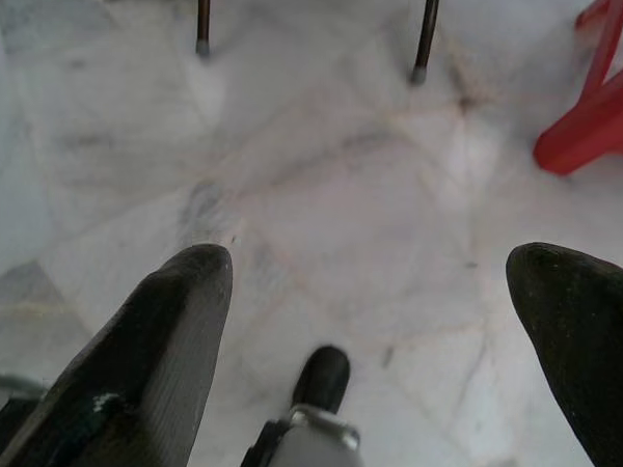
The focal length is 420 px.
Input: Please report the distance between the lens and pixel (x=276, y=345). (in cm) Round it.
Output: It's 68 centimetres away.
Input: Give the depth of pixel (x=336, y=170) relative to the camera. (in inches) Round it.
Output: Roughly 29 inches.
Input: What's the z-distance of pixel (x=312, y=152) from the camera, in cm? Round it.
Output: Roughly 75 centimetres.
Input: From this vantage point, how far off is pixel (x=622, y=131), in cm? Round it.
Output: It's 63 centimetres away.
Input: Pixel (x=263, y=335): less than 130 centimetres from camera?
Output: Yes
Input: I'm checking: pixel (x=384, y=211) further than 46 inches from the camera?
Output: No
